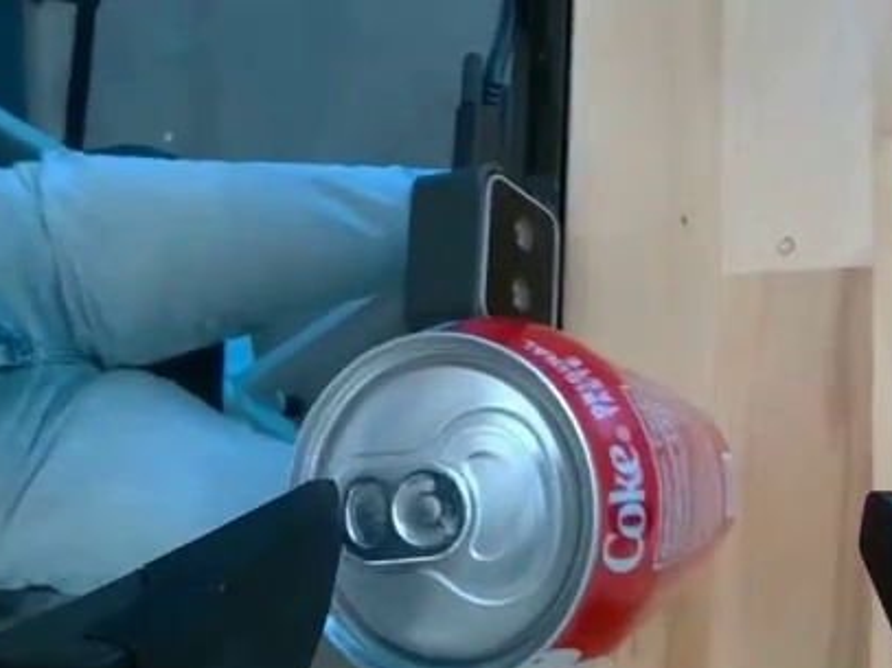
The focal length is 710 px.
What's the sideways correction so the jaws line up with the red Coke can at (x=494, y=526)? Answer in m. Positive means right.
-0.019
